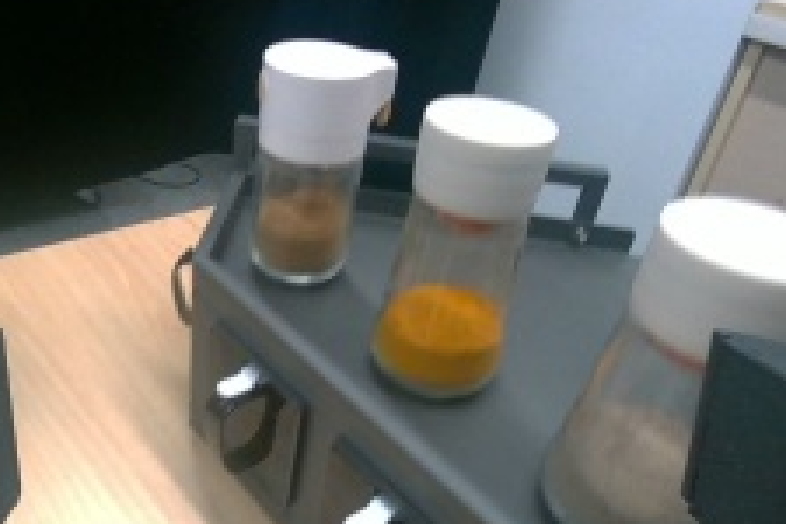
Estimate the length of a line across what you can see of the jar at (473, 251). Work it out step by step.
Physical size ~ 5.1 cm
Edge pixels: (404, 233), (515, 262)
Size in the image = sqrt((515 - 404)**2 + (262 - 233)**2) = 115 px
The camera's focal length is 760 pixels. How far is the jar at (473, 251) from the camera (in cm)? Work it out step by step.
Distance from the camera = focal length * physical size / size in the image = 760 * 5.1 / 115 = 33.7 cm
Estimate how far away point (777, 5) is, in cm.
143.0
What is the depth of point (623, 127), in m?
1.759
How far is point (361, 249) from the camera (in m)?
0.486
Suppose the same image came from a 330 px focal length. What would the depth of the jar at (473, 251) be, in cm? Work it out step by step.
Distance from the camera = focal length * physical size / size in the image = 330 * 5.1 / 115 = 14.6 cm
